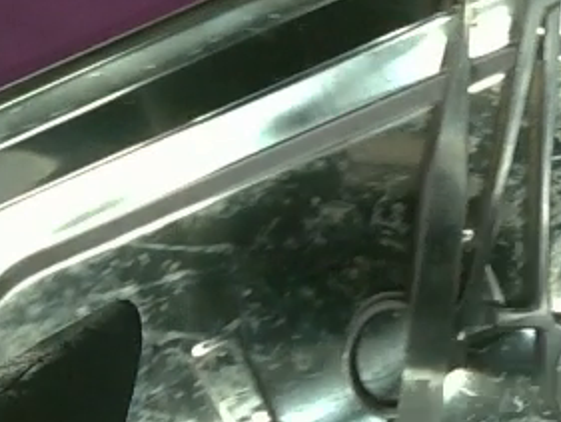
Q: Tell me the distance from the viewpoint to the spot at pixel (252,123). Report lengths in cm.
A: 17.8cm
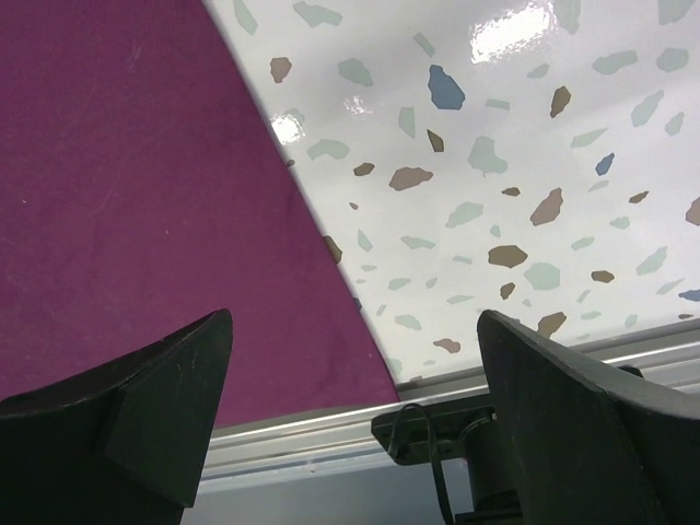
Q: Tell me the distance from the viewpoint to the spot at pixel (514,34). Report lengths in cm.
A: 16.8cm
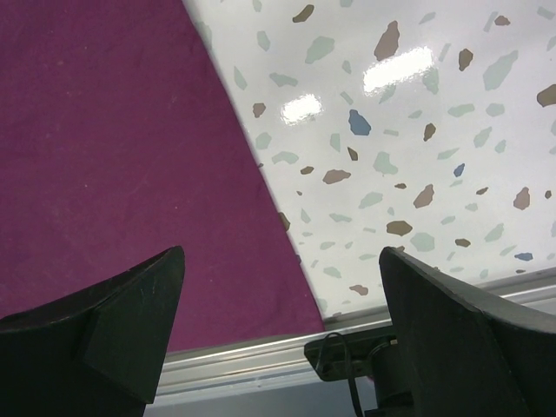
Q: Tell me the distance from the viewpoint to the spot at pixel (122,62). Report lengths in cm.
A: 22.2cm
